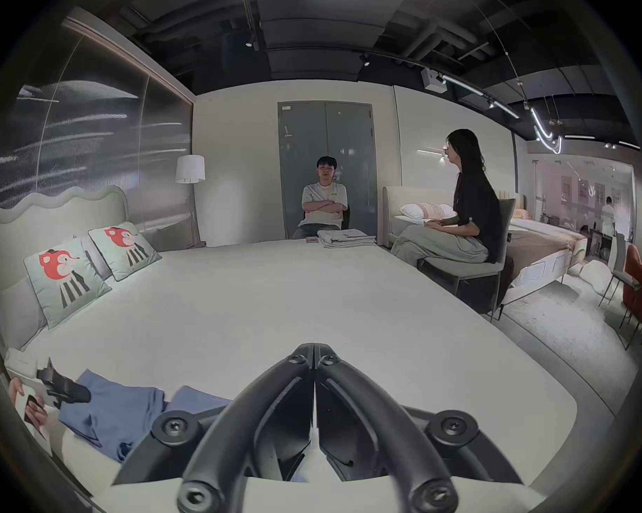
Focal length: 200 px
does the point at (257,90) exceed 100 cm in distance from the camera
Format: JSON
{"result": true}
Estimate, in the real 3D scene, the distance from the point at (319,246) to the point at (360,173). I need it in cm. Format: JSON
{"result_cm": 213.5}
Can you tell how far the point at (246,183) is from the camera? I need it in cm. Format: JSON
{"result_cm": 264.0}
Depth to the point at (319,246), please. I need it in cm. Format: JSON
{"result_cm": 114.4}
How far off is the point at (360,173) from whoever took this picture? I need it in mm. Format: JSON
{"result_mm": 2803}
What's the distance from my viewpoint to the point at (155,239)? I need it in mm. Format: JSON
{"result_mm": 1671}
